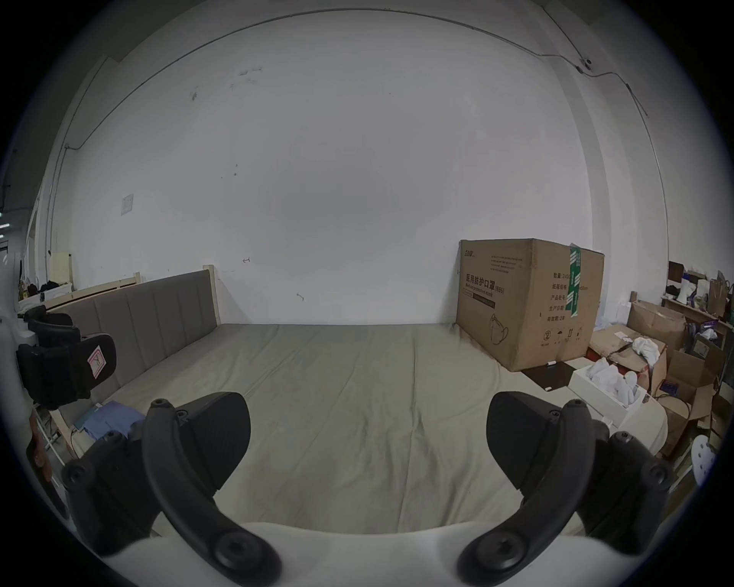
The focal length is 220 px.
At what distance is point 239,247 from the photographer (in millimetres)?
1137

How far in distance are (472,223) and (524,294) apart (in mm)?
659

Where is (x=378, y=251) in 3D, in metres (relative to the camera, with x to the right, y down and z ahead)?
(0.063, -0.234, 1.173)

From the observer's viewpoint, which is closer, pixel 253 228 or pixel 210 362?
pixel 210 362

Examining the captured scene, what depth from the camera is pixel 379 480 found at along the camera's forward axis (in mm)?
320

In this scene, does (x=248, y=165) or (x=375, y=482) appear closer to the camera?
(x=375, y=482)

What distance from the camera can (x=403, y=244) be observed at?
1.17 metres

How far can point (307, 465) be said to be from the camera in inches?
13.79

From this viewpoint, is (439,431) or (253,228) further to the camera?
(253,228)

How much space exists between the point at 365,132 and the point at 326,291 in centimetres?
96.4

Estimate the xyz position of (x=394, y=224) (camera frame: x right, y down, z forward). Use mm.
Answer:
(151, -381, 1147)

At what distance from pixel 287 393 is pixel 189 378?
1.349 ft

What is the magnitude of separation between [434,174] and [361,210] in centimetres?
47.7

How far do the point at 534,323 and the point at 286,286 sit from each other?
1.22 meters

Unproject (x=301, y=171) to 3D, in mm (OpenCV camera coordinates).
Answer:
(-371, -695, 1067)

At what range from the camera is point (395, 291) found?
1219 mm

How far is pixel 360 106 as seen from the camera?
0.99 metres

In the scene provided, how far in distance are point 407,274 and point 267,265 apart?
2.639 ft

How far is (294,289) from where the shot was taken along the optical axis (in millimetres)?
1197

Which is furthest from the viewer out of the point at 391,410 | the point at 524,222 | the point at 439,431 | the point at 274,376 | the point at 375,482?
the point at 524,222

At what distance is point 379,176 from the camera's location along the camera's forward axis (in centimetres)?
108.9

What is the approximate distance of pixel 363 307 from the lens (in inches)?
48.42

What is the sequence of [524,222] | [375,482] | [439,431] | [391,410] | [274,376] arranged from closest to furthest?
[375,482] < [439,431] < [391,410] < [274,376] < [524,222]
